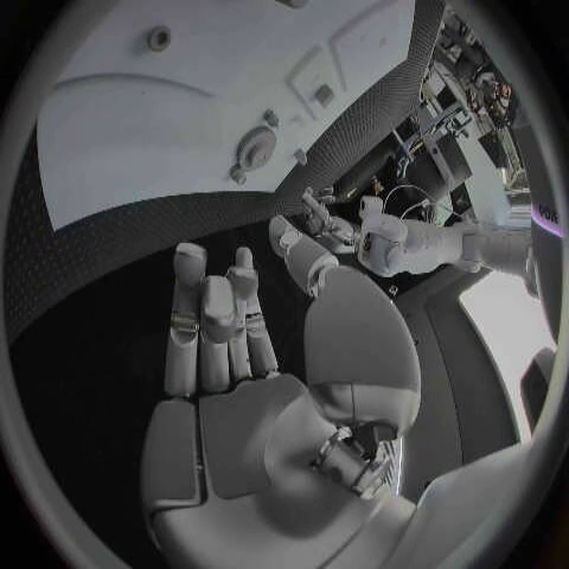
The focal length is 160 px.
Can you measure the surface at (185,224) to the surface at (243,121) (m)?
~0.159 metres.
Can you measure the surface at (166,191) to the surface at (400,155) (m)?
~1.640 metres.
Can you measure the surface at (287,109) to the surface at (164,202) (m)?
~0.186 metres.
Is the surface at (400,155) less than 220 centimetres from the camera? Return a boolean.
True
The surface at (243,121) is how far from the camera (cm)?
~14.5 centimetres.
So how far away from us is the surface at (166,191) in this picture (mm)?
~147 millimetres.
